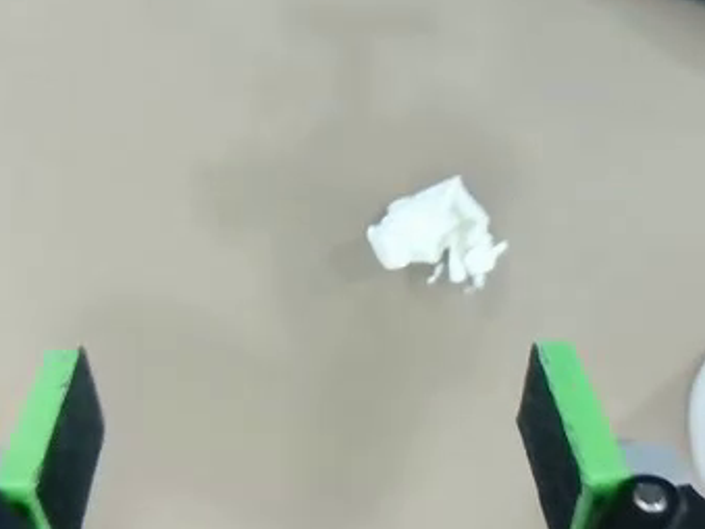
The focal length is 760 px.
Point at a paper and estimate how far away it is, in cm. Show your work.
Location: (433, 228)
Edges: (396, 269), (484, 214)
Apparent span = √((484 - 396)² + (269 - 214)²) = 104 px
Real span ≈ 6.0 cm
Depth = focal length × real span / apparent span = 760 × 6.0 / 104 = 43.8 cm
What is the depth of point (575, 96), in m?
0.44
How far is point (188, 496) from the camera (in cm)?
45.3
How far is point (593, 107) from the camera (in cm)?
43.8
